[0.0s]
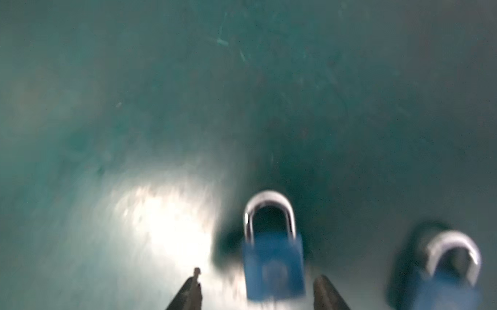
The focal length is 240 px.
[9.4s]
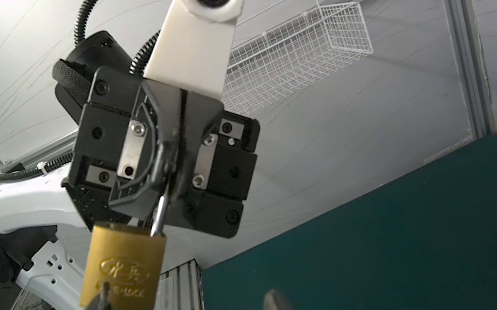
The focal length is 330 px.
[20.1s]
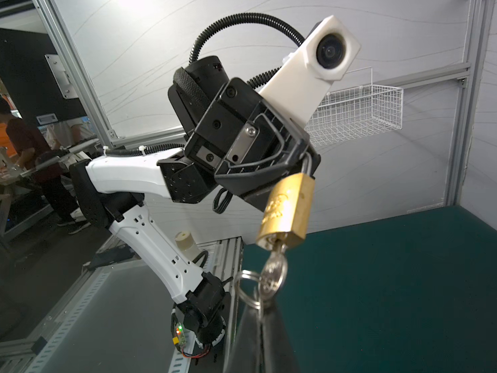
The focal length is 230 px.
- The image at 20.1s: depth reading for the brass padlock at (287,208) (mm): 85
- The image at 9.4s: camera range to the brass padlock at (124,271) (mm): 102
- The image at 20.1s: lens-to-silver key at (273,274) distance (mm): 87
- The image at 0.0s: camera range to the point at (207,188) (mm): 107
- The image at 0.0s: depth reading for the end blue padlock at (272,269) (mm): 98
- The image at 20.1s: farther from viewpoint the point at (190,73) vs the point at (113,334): point at (113,334)
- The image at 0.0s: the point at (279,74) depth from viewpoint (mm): 97
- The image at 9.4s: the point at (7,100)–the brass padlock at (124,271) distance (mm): 690
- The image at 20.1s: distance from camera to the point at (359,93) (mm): 595
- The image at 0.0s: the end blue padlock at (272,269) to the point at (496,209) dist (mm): 95
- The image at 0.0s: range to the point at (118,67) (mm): 103
